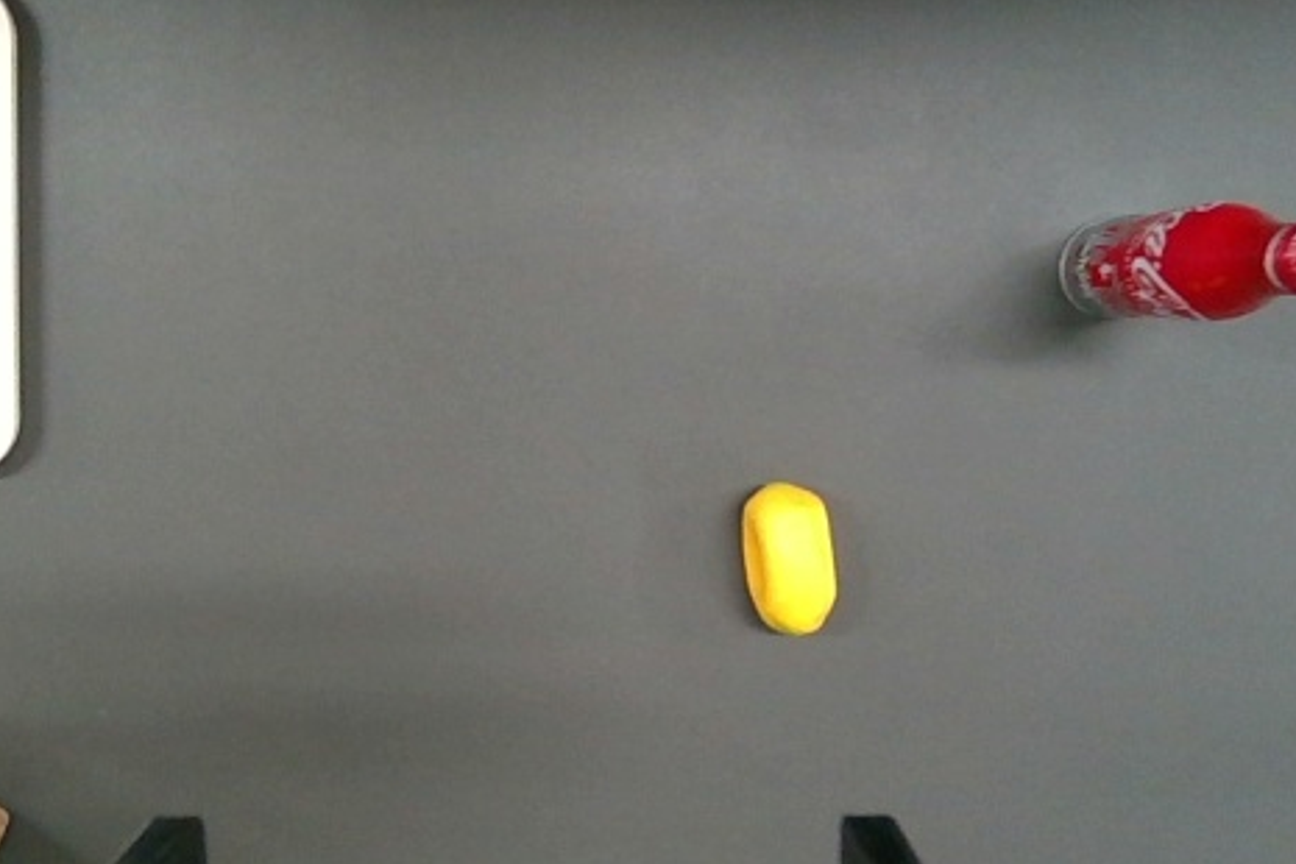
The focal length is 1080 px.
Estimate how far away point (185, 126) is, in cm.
56.5
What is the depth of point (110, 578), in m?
0.604
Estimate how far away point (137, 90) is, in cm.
56.2
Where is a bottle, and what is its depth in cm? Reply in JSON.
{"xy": [1216, 263], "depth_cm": 44.2}
